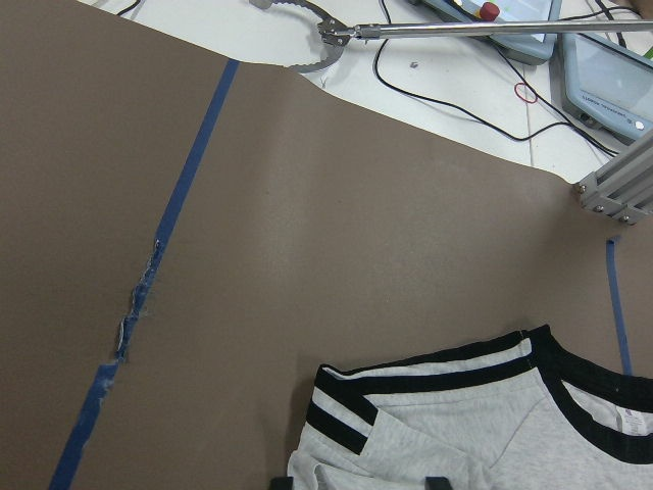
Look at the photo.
Give me the depth of point (152, 466).
1: 0.267 metres
2: 0.452 metres
1
Give me the depth of point (99, 198).
1: 0.331 metres
2: 0.158 metres
1
Give me the depth of point (633, 41).
1: 1.505 metres
2: 0.923 metres
2
Give me the depth of point (163, 390).
1: 0.609 metres
2: 0.287 metres
2
